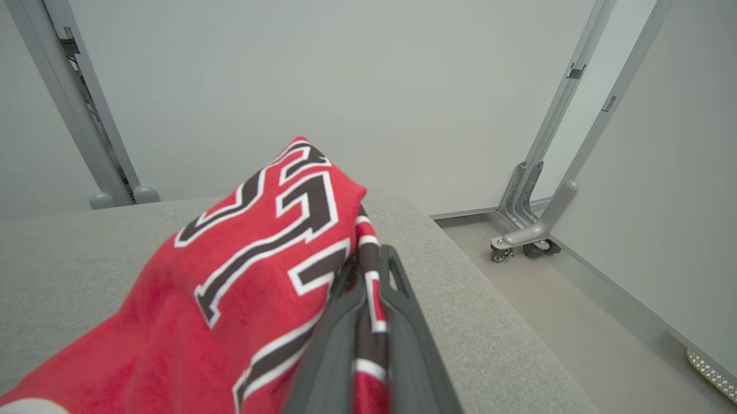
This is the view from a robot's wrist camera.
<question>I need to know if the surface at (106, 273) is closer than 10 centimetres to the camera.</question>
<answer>Nope.</answer>
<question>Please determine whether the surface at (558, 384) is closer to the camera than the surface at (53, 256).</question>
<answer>Yep.</answer>
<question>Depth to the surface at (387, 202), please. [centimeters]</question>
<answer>About 35.2 centimetres.</answer>
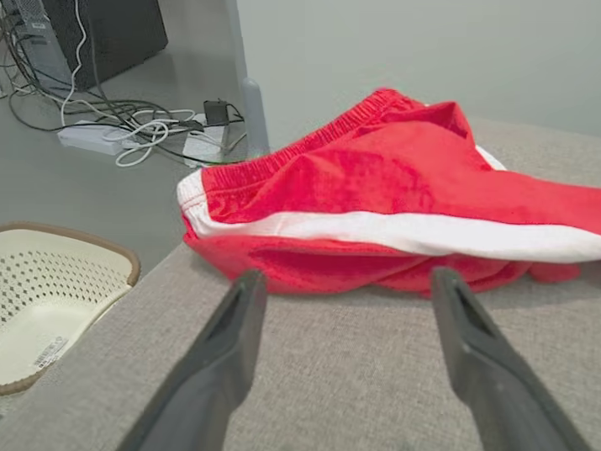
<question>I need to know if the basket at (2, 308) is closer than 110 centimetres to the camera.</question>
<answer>Yep.</answer>
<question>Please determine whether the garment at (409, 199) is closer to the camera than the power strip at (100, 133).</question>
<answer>Yep.</answer>
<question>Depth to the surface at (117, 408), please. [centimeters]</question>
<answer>About 19.4 centimetres.</answer>
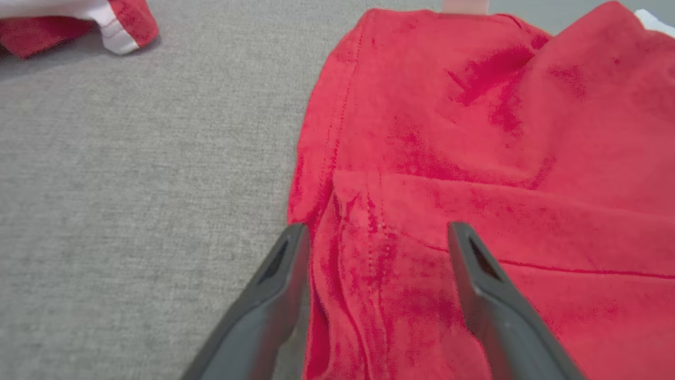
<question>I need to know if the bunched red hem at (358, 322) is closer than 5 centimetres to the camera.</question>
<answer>Nope.</answer>
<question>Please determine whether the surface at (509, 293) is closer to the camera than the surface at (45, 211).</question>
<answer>Yep.</answer>
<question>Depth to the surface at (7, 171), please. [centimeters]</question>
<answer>About 14.2 centimetres.</answer>
